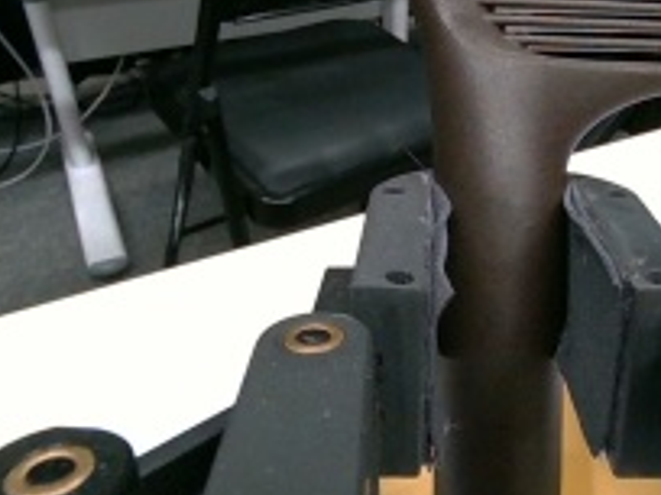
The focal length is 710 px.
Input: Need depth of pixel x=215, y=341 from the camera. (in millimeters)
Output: Pixel x=215, y=341 sits 327 mm from the camera.
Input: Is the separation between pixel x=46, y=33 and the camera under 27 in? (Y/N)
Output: N
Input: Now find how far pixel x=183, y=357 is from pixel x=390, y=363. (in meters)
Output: The segment joining pixel x=390, y=363 and pixel x=183, y=357 has a length of 0.254 m.
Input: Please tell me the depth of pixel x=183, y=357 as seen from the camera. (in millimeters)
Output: Pixel x=183, y=357 is at a depth of 322 mm.
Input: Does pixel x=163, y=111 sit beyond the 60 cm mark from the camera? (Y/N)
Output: Y
